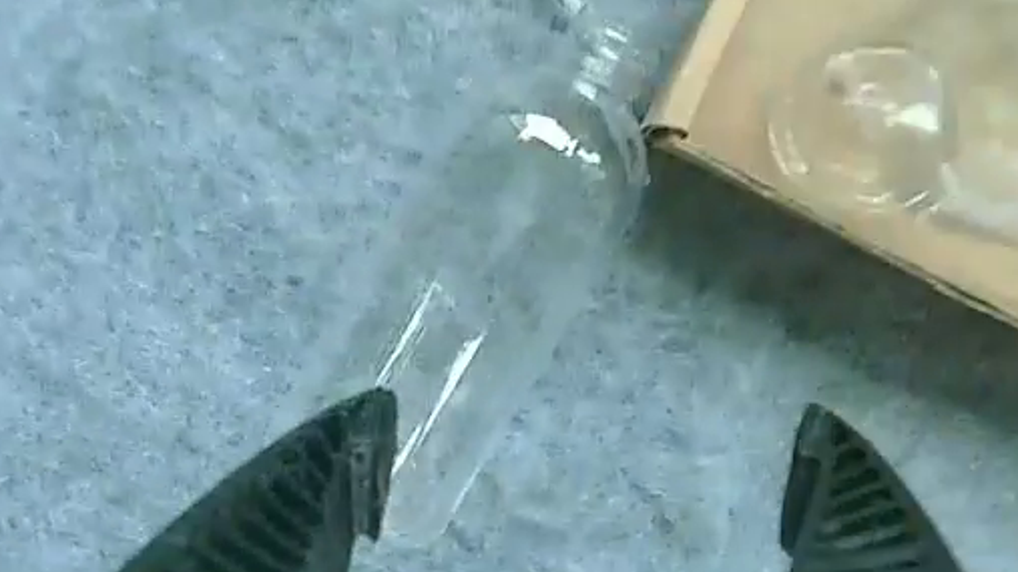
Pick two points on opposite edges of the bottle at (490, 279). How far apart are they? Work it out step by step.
Real size ≈ 4.3 cm
Endpoints: (396, 225), (567, 323)
Apparent size = √((567 - 396)² + (323 - 225)²) = 197 px
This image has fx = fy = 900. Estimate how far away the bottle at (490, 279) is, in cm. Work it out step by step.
Depth = focal length · real size / apparent size = 900 · 4.3 / 197 = 19.6 cm
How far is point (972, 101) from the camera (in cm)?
18.4
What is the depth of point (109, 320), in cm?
21.0
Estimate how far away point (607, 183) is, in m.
0.195
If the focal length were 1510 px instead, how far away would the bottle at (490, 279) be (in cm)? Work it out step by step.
Depth = focal length · real size / apparent size = 1510 · 4.3 / 197 = 33.0 cm
